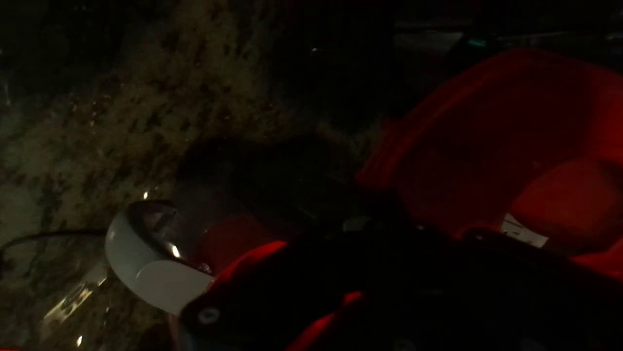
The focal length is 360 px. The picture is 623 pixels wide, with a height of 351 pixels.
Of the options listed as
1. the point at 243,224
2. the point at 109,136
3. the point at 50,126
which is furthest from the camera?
the point at 109,136

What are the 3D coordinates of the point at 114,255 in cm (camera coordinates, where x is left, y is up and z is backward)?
(13.9, -5.5, -24.8)

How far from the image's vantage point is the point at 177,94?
1.406 ft

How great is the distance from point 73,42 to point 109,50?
0.106 feet

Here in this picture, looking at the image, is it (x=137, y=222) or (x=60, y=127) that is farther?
(x=60, y=127)

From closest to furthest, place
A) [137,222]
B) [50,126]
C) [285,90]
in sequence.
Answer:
[137,222] < [50,126] < [285,90]

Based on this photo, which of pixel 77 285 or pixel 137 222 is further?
pixel 77 285

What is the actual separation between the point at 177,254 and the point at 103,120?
23.3 centimetres

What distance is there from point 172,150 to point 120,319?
23.1cm

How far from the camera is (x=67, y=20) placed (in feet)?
1.166

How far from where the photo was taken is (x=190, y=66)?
1.401ft

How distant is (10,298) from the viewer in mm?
394

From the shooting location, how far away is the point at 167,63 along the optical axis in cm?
41.3

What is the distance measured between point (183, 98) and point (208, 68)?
0.156 ft

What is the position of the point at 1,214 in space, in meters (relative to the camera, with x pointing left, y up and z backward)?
(0.324, -0.039, -0.370)

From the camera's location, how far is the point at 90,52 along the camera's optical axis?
37.2 cm

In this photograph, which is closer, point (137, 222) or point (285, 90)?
point (137, 222)

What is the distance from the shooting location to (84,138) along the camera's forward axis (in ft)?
1.280

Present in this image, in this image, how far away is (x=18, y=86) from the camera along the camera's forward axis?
0.350 metres

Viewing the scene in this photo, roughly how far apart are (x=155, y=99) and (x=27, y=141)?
13.1 cm

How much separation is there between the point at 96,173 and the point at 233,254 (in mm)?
245

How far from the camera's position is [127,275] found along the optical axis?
0.234 metres

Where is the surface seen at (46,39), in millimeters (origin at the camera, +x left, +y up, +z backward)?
(263, 135, -351)
